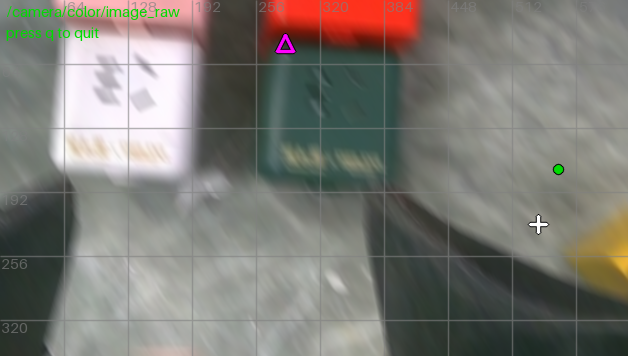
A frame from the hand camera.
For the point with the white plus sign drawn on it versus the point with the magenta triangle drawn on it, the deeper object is the point with the white plus sign drawn on it.
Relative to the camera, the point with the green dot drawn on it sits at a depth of 29.1 centimetres.
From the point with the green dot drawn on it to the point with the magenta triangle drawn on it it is 14.9 centimetres.
